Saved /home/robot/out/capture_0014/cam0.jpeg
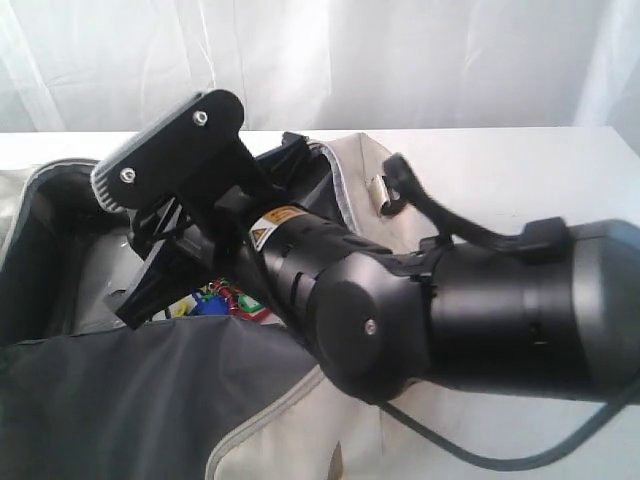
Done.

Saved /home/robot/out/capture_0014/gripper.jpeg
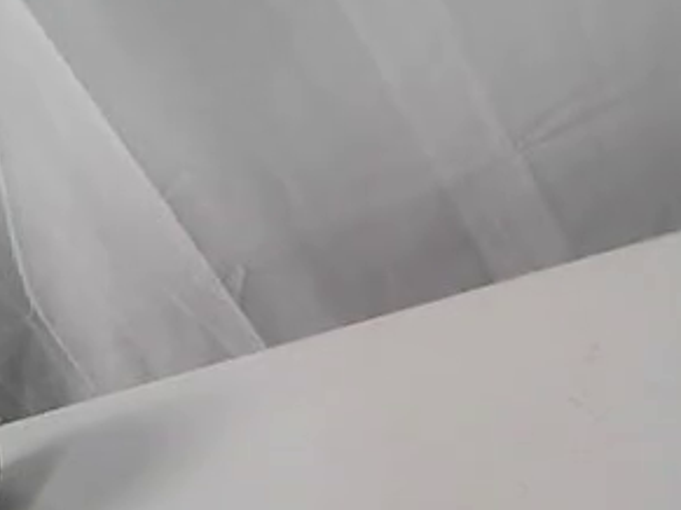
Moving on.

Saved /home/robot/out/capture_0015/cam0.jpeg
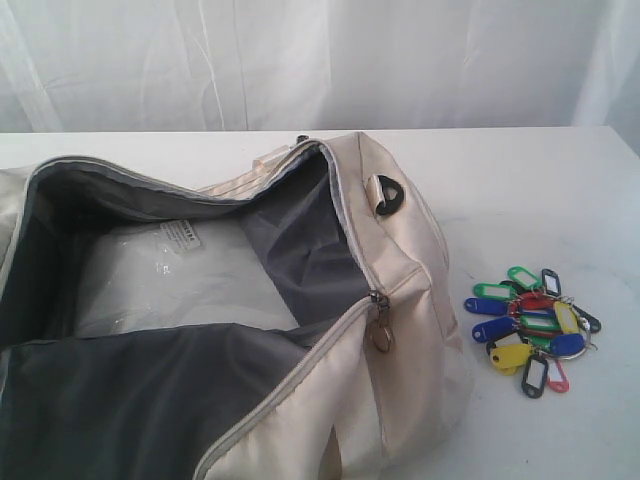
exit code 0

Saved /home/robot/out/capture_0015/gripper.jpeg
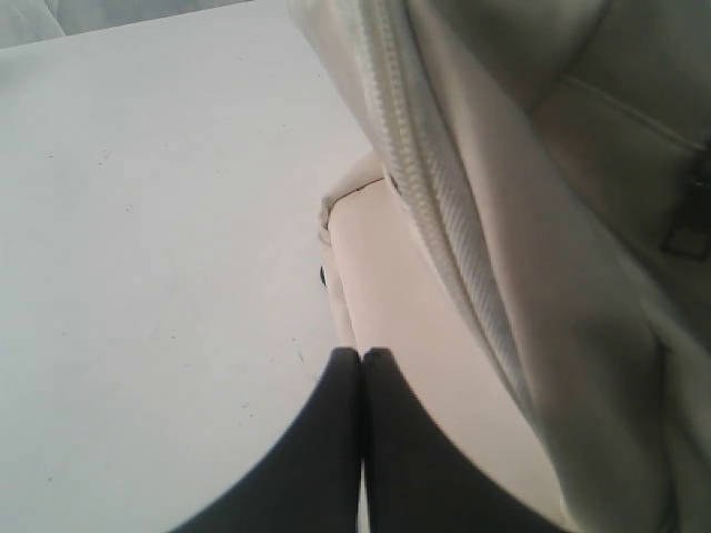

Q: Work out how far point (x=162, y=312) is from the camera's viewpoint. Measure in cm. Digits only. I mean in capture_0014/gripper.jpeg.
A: 92.3
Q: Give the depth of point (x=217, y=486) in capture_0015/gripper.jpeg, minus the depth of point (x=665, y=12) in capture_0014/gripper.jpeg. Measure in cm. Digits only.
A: -47.4
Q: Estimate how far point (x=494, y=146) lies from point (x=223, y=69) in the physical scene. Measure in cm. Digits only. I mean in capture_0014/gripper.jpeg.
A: 18.7
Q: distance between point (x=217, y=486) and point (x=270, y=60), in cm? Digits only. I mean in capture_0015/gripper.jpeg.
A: 42.9
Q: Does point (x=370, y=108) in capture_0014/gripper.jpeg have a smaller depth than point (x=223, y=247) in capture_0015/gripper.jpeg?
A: no
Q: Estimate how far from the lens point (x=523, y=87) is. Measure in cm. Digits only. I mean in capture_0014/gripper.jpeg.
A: 74.4
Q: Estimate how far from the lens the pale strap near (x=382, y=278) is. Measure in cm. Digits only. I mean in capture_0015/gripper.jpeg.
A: 28.1
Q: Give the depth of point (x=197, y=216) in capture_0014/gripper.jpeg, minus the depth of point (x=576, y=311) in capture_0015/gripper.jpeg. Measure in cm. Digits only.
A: 74.6
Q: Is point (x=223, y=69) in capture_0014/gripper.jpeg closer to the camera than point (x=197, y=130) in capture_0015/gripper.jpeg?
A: no
